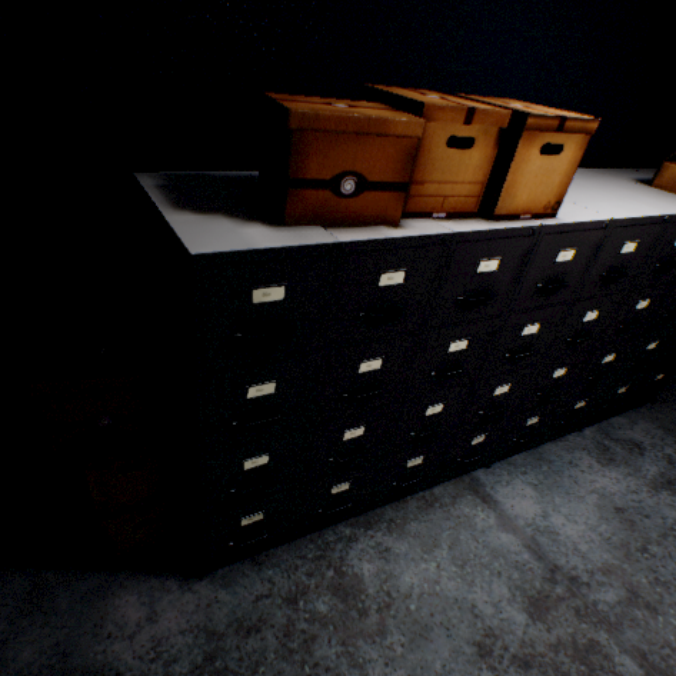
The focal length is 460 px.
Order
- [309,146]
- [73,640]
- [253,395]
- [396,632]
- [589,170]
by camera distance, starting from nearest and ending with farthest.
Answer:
1. [309,146]
2. [253,395]
3. [73,640]
4. [396,632]
5. [589,170]

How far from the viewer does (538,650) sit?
171 centimetres

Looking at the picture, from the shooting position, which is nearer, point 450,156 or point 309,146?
point 309,146

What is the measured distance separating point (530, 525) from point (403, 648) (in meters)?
0.93

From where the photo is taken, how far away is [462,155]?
1424 millimetres

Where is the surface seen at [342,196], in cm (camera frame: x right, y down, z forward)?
(0, -38, 127)

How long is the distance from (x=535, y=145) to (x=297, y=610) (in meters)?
1.78

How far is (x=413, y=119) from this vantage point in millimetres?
1230

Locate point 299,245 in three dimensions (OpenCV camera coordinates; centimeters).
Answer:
(-10, -23, 115)

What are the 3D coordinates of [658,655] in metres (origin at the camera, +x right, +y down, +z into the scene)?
(1.22, 1.22, 1.78)

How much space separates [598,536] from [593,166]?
1.95 metres

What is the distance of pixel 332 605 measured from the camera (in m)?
1.70

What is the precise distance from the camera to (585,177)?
2444 millimetres

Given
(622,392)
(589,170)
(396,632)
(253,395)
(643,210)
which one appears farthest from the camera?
(622,392)

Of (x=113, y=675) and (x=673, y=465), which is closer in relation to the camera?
(x=113, y=675)

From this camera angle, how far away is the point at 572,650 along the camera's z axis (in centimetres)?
173

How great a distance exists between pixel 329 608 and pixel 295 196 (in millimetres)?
1489

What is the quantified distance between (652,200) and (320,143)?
5.70ft

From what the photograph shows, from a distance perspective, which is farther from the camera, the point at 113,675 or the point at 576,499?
the point at 576,499

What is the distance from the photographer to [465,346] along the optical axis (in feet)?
5.79

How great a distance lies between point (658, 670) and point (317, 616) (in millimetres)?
1285

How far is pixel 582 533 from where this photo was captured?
222cm

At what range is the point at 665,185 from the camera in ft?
7.90
